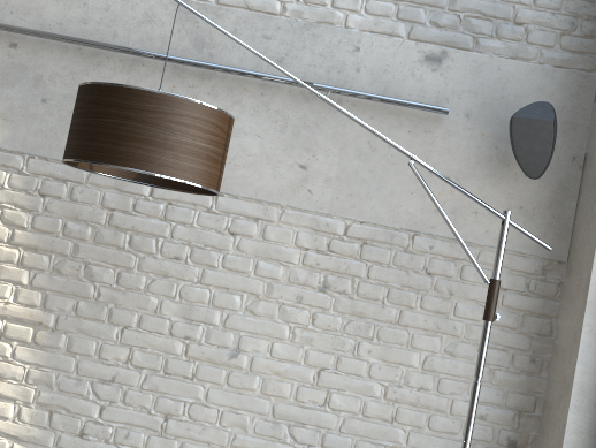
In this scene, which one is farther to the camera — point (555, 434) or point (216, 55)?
point (216, 55)

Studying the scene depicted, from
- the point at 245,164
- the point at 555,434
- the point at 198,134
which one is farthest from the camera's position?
the point at 245,164

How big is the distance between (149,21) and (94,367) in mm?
1468

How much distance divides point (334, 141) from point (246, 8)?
0.68 metres

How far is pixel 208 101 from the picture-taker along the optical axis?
4242mm

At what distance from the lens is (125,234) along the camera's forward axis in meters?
4.21

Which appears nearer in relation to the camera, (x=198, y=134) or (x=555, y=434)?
(x=198, y=134)

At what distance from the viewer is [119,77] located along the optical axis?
167 inches

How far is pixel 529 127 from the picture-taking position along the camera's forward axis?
3.97m

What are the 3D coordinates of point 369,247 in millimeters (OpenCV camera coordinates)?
(291, 92, 4223)

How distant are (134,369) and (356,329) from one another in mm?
922

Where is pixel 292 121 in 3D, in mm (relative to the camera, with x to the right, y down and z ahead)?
(-22, -428, 4248)

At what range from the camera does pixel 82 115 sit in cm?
332

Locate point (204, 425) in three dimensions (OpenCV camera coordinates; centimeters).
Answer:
(-38, 82, 417)

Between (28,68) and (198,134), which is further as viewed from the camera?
(28,68)

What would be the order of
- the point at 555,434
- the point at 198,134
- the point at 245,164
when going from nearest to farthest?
the point at 198,134 < the point at 555,434 < the point at 245,164

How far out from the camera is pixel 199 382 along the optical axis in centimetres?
418

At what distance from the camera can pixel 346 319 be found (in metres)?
4.21

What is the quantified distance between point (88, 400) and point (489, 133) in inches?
78.1

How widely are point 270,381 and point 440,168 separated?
1113 mm

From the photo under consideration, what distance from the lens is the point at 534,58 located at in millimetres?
4290

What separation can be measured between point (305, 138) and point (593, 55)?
1.23 metres

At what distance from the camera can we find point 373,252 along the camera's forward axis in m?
4.22
